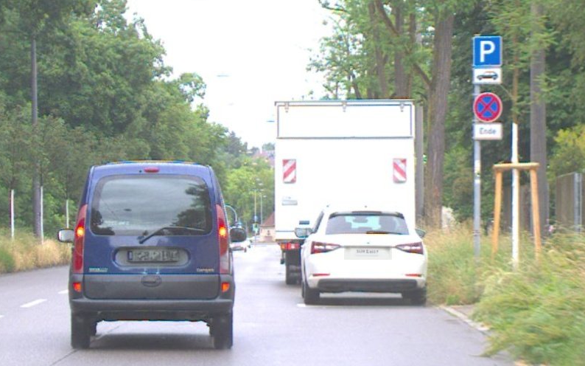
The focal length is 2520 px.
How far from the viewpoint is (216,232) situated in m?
23.7

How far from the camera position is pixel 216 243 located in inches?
938

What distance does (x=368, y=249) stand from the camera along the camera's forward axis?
3644 centimetres

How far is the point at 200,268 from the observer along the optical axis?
23.8 metres

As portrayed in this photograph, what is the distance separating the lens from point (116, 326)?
79.7 feet

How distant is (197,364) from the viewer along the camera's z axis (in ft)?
77.3

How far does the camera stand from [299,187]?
4593 centimetres

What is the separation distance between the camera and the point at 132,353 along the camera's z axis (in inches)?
951

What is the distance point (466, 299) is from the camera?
36.1 meters
